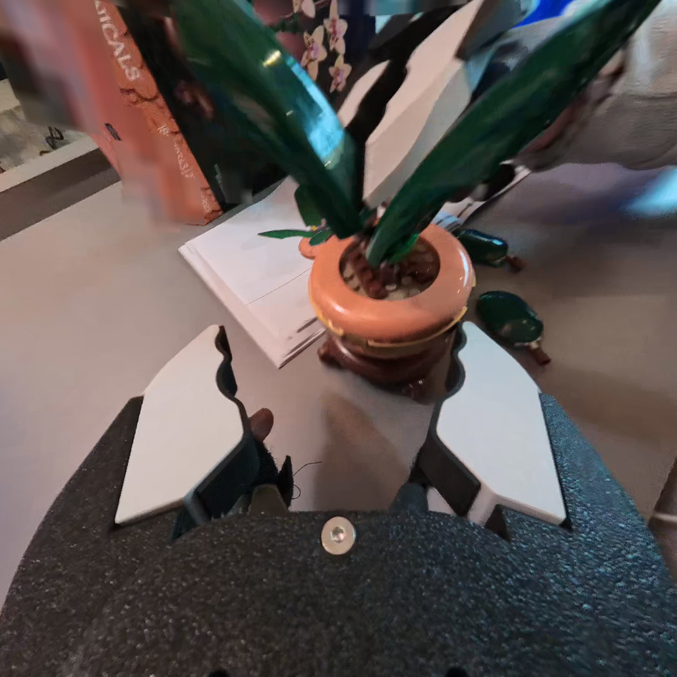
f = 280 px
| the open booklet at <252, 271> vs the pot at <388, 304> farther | The open booklet |
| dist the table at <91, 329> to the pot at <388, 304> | 252 millimetres |
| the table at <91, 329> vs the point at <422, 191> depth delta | 152 millimetres |
